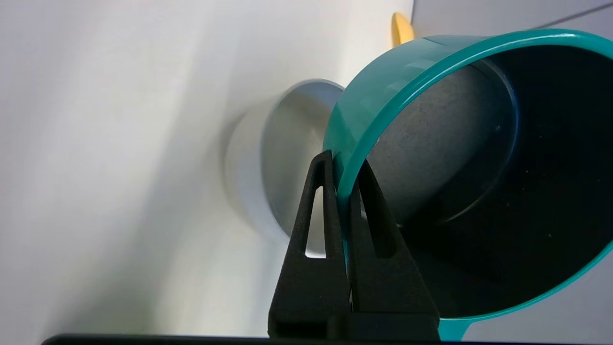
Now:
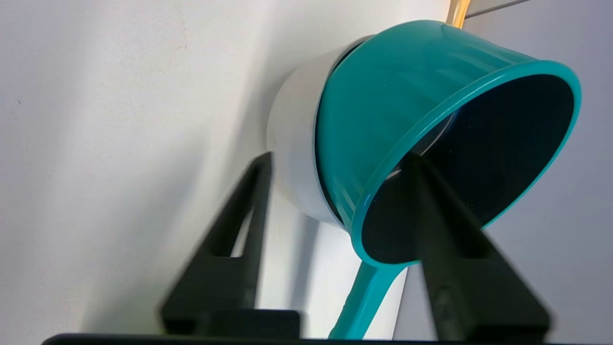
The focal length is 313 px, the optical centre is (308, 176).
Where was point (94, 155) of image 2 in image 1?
[62, 184]
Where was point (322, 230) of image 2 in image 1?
hidden
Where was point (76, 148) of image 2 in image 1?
[46, 177]
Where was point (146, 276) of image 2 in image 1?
[105, 302]
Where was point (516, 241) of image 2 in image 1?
hidden
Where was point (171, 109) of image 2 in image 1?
[138, 145]
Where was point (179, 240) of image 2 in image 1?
[140, 267]
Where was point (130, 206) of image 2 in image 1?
[93, 233]
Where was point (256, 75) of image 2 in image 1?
[218, 117]
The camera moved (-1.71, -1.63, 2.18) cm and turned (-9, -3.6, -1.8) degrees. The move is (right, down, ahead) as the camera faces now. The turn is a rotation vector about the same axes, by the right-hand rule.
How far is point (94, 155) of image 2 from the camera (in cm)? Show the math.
Same point in image 1: (62, 184)
Lens distortion: small
With the camera's turn undone = (62, 184) rotated by (9, 3.6, 1.8) degrees = (91, 128)
Shift in y = 128 - 155 = -27 px
Pixels from centre = 128 - 176 = -48 px
Depth = (focal length · move down - pixels from centre · move ahead) / shift = (313 · (-1.63) - (-48) · 2.18) / (-27) = (-510.19 - (-104.64)) / (-27) = -405.55 / (-27) = 15.0 cm
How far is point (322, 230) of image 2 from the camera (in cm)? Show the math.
Same point in image 1: hidden, so can't triangulate
Depth by eye ≈ 28.1 cm
